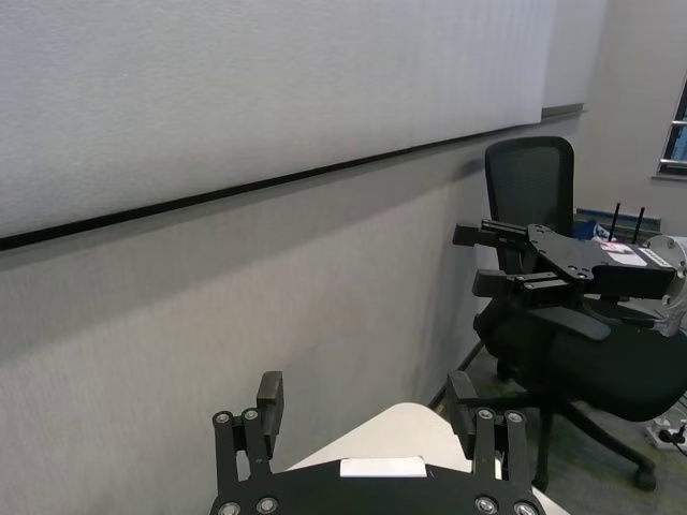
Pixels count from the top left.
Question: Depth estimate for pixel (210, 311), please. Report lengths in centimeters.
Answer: Depth: 60.5 cm.

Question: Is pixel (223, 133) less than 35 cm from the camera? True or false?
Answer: false

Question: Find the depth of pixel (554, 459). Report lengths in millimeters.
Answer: I'd say 1371 mm.

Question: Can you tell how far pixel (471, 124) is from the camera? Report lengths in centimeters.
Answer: Maybe 110.5 cm.

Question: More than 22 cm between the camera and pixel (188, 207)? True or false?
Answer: true

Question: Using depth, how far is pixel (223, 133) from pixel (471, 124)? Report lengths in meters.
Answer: About 0.780 m, straight-line.

